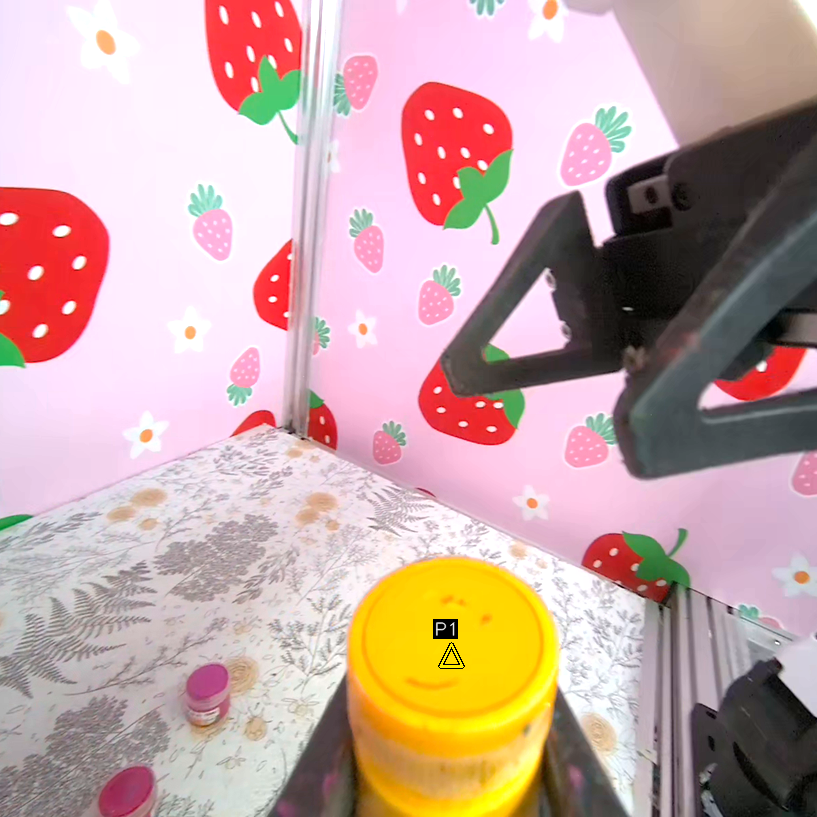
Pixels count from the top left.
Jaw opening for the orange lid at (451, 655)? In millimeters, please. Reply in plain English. It's about 30 millimetres across.
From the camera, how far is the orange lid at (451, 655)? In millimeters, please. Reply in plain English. I'd estimate 66 millimetres.
